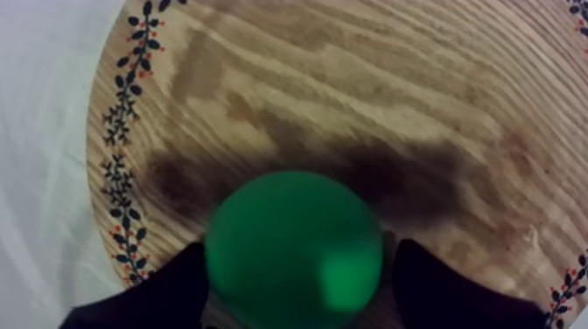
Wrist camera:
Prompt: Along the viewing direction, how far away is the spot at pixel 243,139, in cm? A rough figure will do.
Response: 17 centimetres

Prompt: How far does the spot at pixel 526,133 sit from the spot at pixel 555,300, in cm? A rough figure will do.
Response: 10 centimetres

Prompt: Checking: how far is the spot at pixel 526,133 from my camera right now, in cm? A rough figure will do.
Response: 15 centimetres

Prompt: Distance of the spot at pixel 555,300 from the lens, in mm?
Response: 145 millimetres

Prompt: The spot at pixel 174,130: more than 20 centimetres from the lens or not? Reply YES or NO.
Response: NO

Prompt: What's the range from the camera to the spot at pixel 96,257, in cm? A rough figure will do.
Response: 19 centimetres

